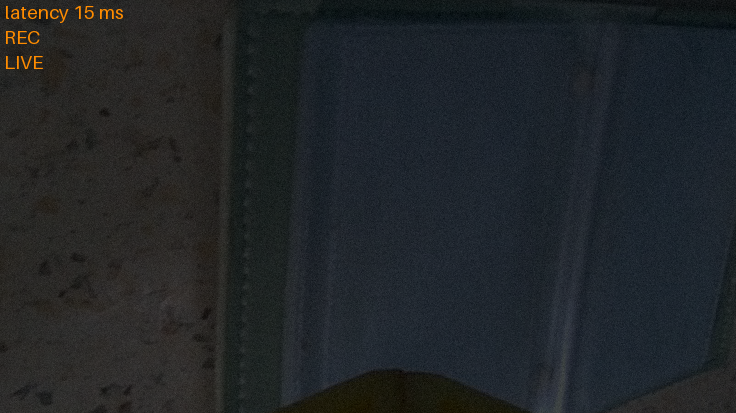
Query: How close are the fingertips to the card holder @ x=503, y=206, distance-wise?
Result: 56 mm
